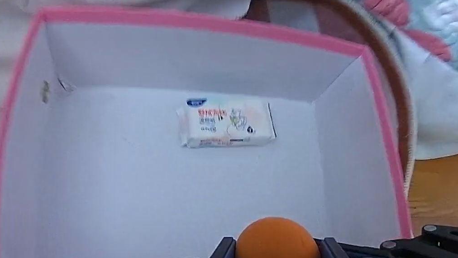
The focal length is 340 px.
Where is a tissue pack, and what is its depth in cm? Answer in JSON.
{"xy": [228, 126], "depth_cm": 30.2}
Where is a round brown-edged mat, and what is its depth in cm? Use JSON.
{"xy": [390, 70], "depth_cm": 31.2}
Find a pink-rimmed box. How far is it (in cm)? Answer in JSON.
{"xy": [201, 19], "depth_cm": 22.9}
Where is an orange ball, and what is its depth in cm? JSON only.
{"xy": [276, 256], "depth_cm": 12.9}
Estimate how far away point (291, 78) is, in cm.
31.9
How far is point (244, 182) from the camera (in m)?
0.313
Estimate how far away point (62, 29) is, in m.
0.200
